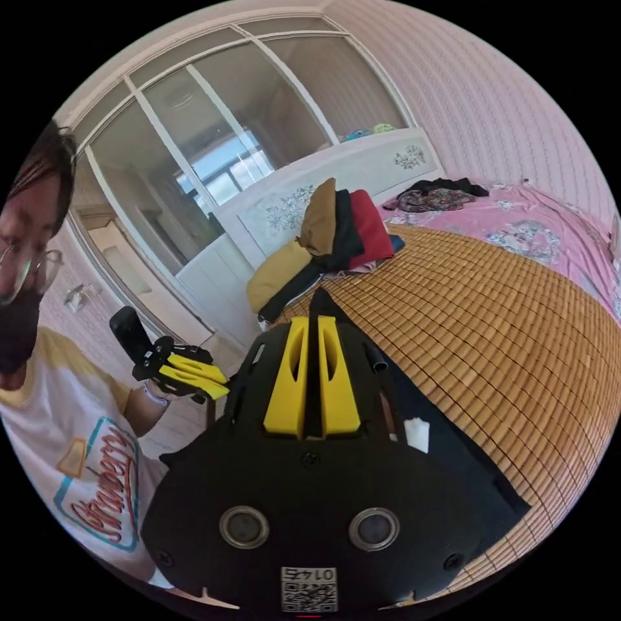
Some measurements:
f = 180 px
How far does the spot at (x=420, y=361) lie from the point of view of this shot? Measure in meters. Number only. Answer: 0.34
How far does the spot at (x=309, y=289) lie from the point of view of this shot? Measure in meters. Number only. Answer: 0.77
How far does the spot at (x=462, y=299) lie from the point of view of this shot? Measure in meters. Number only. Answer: 0.38
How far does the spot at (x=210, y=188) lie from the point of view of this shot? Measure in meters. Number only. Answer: 0.85
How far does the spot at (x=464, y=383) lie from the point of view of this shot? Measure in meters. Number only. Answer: 0.26
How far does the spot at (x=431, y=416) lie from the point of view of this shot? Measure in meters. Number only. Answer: 0.25
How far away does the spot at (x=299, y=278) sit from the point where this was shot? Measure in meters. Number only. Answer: 0.70
